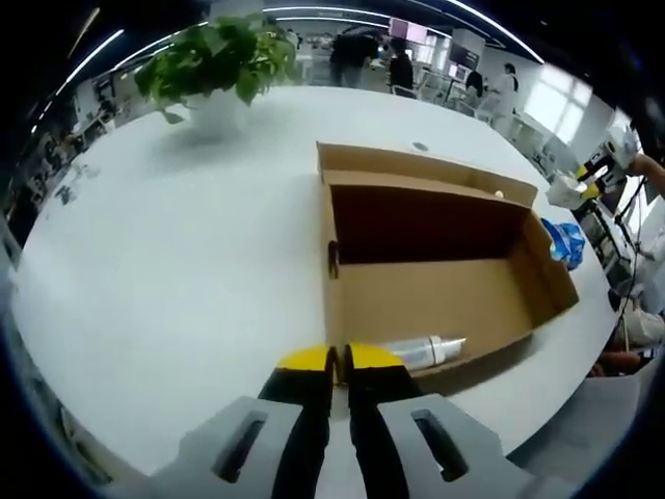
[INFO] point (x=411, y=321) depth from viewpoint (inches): 8
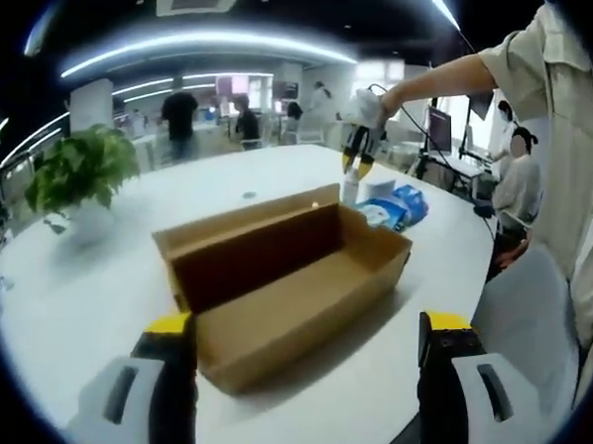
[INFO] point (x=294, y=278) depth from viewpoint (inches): 13
